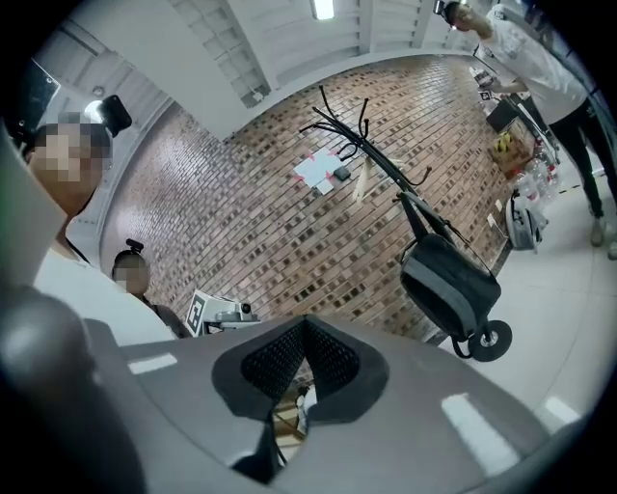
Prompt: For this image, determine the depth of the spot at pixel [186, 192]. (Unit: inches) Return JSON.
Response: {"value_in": 45.9}

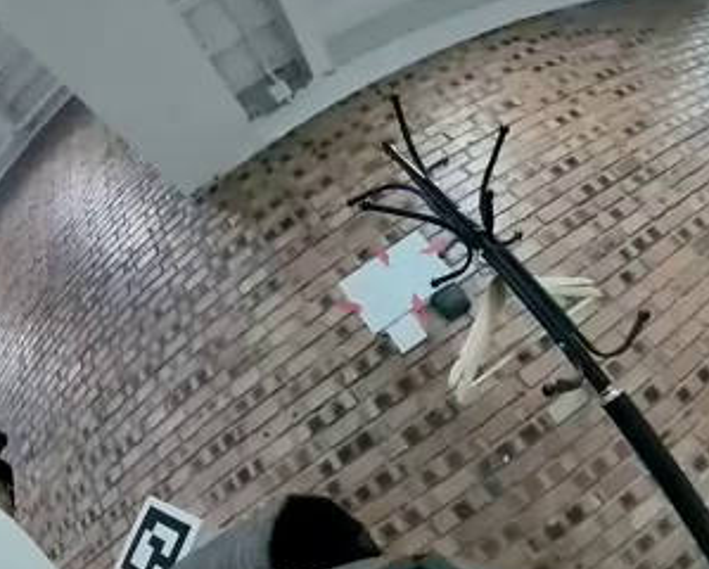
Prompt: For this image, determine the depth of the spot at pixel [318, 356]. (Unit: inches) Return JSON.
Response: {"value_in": 41.2}

